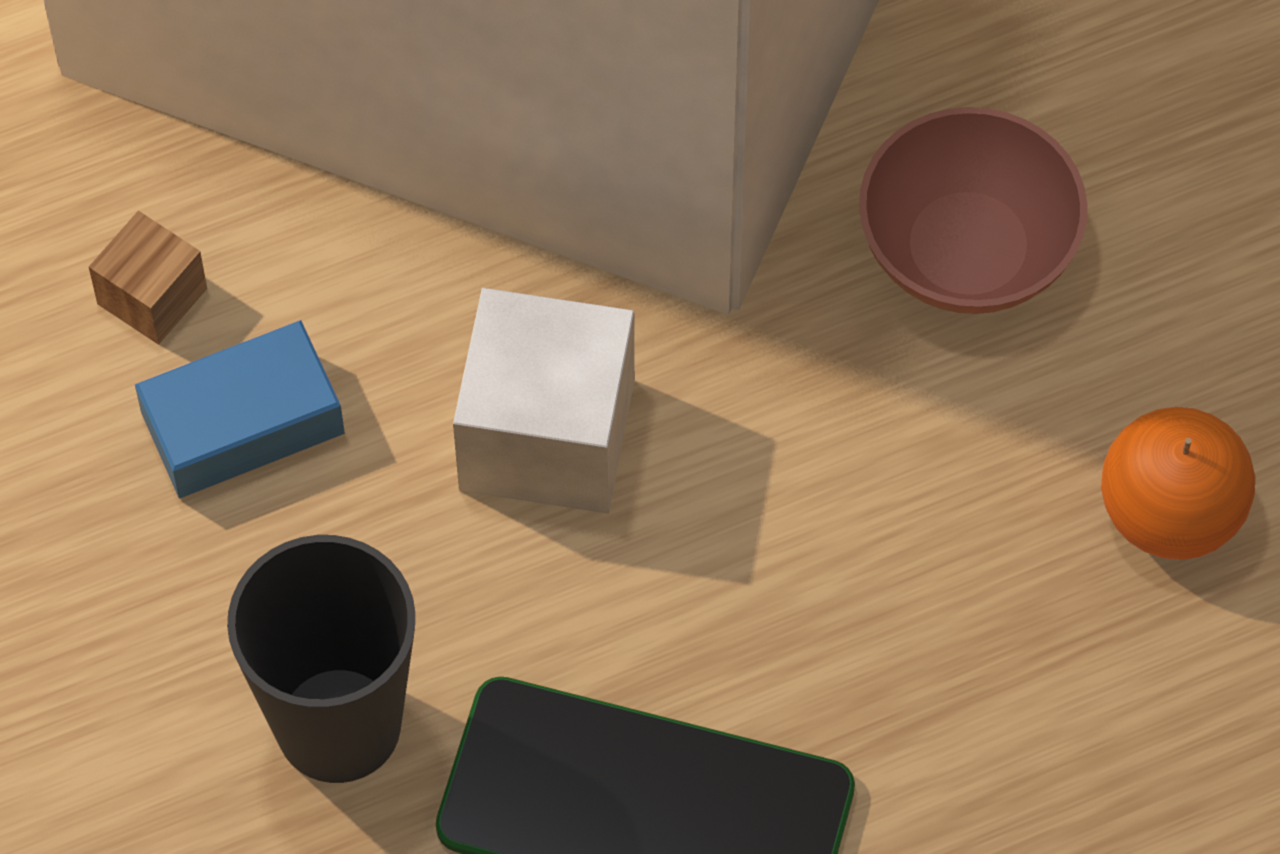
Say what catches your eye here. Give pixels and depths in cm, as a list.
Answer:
- block [544, 400]: 177.9 cm
- bowl [972, 209]: 188.3 cm

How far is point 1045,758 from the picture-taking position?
1.778 meters

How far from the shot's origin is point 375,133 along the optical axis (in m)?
1.850

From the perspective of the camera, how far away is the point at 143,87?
189.7cm

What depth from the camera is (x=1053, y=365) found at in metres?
1.855

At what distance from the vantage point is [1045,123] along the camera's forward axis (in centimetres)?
190.6

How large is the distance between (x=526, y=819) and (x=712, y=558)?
0.137 metres

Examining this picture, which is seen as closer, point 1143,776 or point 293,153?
point 1143,776

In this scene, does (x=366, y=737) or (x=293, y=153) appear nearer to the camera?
(x=366, y=737)

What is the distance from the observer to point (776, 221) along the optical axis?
6.165 ft

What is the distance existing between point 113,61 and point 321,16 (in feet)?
0.466

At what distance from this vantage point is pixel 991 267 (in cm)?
187.1

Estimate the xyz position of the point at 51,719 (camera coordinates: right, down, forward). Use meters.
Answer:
(-0.233, 0.116, 1.786)

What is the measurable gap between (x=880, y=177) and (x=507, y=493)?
0.205m

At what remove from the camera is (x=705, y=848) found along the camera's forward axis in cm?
175.2

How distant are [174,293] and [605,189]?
18.4 centimetres

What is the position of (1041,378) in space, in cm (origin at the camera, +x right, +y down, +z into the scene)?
(16.5, -2.0, 185.2)
